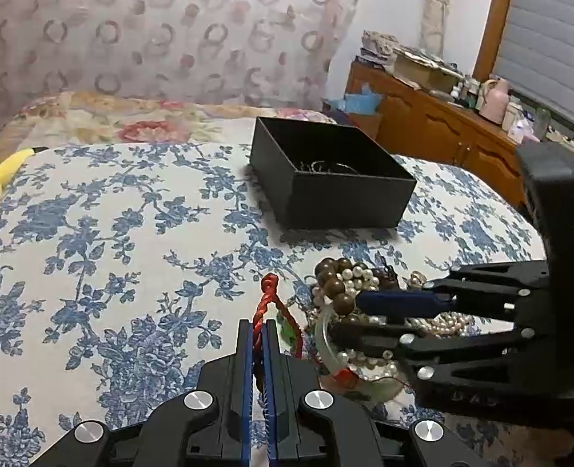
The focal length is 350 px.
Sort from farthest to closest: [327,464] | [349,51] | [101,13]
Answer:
[349,51]
[101,13]
[327,464]

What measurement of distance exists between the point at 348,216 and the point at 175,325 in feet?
0.61

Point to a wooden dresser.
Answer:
[440, 122]

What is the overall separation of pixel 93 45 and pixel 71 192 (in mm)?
1897

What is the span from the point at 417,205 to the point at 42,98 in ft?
4.56

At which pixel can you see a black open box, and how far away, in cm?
(329, 179), 28.5 cm

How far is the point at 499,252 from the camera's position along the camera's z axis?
0.37 meters

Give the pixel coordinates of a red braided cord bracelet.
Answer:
(268, 297)

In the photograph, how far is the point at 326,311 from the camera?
21.8 centimetres

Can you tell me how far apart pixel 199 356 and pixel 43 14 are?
217.8 centimetres

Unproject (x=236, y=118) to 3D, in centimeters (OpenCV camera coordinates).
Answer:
(-19.5, -46.2, 134.9)

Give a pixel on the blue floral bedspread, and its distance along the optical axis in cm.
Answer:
(98, 266), 22.4 cm

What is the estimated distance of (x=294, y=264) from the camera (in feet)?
0.90

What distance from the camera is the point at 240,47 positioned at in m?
1.94

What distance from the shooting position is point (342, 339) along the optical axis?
0.661ft

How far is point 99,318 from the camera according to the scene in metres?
0.19

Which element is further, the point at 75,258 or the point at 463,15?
the point at 463,15

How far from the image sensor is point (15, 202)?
0.832ft

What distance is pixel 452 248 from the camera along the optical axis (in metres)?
0.35

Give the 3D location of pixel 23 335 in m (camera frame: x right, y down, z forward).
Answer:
(-0.158, 0.061, 0.162)

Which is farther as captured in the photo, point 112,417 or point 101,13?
point 101,13
